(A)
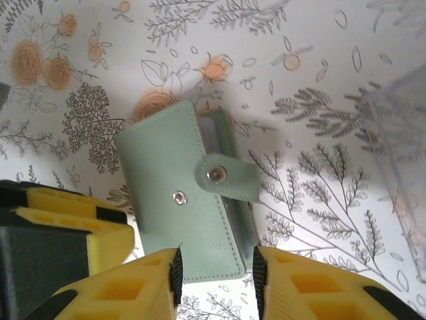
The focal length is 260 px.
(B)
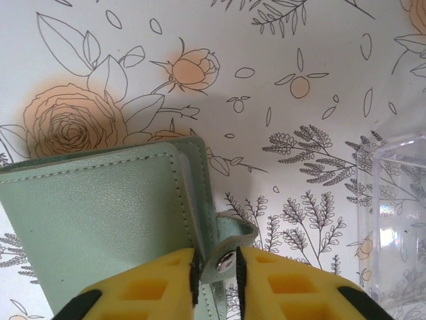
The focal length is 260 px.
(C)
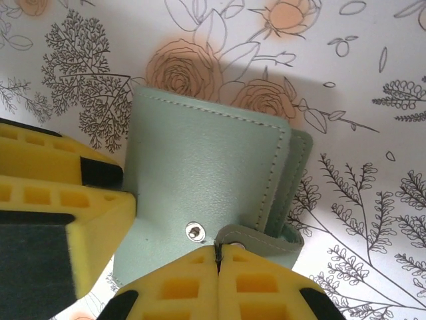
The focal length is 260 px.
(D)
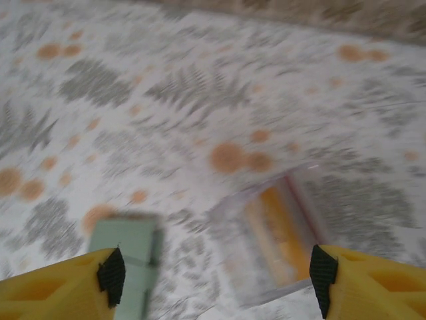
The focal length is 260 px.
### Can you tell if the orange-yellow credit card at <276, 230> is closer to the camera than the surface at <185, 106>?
yes

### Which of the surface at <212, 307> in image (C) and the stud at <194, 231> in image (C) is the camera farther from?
stud at <194, 231> in image (C)

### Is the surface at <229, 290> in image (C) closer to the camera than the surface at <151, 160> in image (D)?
yes

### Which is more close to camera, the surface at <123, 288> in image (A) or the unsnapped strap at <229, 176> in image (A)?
surface at <123, 288> in image (A)

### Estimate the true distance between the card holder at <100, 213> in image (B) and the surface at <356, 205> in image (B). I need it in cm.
12.4

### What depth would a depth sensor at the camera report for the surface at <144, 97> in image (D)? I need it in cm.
38.8

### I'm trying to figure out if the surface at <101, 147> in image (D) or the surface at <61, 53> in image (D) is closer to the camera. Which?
surface at <101, 147> in image (D)

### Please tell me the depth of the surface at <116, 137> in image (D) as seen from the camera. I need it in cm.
36.0

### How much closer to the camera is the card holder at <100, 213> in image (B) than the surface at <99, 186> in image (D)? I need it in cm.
24.0

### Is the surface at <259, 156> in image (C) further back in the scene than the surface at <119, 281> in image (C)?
no

